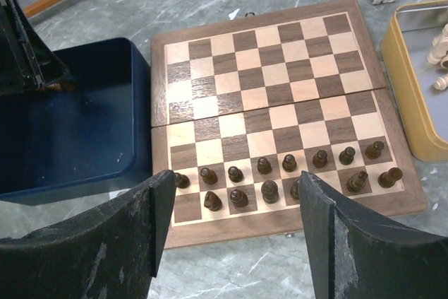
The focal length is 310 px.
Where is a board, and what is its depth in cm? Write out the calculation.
Location: (268, 84)
Endpoints: (151, 142), (391, 104)
Size in the image = √((391 - 151)² + (142 - 104)²) = 243 px
True size ≈ 28.6 cm
Distance = focal length · true size / size in the image = 310 · 28.6 / 243 = 36.5 cm
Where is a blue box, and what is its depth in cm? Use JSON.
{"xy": [69, 146], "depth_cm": 40.6}
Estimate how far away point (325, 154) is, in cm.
31.5
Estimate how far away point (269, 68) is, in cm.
38.8
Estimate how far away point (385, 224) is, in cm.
7.9
